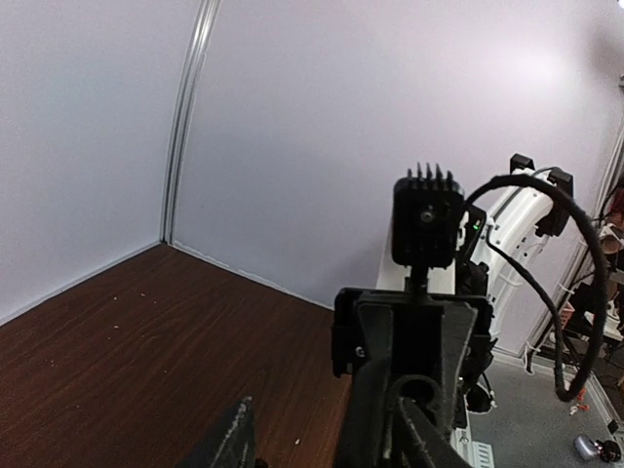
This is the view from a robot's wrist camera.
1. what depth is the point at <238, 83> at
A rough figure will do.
Approximately 703 millimetres.
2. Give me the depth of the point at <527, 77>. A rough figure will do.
Approximately 535 millimetres.
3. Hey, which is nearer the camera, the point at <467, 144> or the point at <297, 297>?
The point at <467, 144>.
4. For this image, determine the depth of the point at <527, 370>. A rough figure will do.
Approximately 655 millimetres.
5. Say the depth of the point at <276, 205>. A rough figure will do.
Approximately 763 millimetres.
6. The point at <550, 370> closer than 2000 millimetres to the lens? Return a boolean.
True
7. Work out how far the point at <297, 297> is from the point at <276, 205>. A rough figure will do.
Approximately 222 millimetres.
